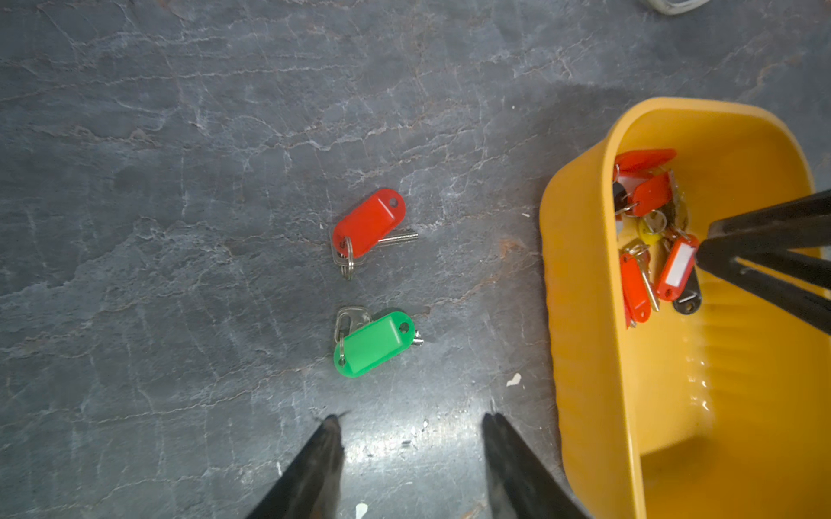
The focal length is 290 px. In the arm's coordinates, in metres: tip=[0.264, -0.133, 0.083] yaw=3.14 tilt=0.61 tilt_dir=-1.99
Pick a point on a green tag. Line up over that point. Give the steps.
Green tag: pixel (385, 337)
Where the gripper would land: (377, 367)
Gap right in the picture ≈ 0.005 m
Gap up in the picture ≈ 0.016 m
Picture right, in the arm's axes = (cos(yaw), sin(yaw)) = (cos(3.14), sin(3.14)) = (-1.000, 0.002)
Picture up, in the arm's axes = (-sin(yaw), cos(yaw)) = (-0.002, -1.000)
Move = gap right × picture right + gap up × picture up = 0.005 × (-1.000, 0.002) + 0.016 × (-0.002, -1.000) = (-0.005, -0.016) m
Target = tip + move = (0.264, -0.133) + (-0.005, -0.016) = (0.259, -0.149) m
Length of the move = √((-0.005)² + (-0.016)²) = 0.017 m
Lined up already (within 0.02 m)? 0.017 < 0.02, so yes
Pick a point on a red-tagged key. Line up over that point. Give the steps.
Red-tagged key: pixel (376, 217)
Where the gripper would land: (377, 367)
Gap right in the picture ≈ -0.001 m
Gap up in the picture ≈ 0.082 m
Picture right, in the arm's axes = (cos(yaw), sin(yaw)) = (cos(3.14), sin(3.14)) = (-1.000, 0.002)
Picture up, in the arm's axes = (-sin(yaw), cos(yaw)) = (-0.002, -1.000)
Move = gap right × picture right + gap up × picture up = -0.001 × (-1.000, 0.002) + 0.082 × (-0.002, -1.000) = (0.001, -0.082) m
Target = tip + move = (0.264, -0.133) + (0.001, -0.082) = (0.265, -0.215) m
Length of the move = √(0.001² + (-0.082)²) = 0.082 m
Lined up already (within 0.02 m)? 0.082 ≥ 0.02, so no
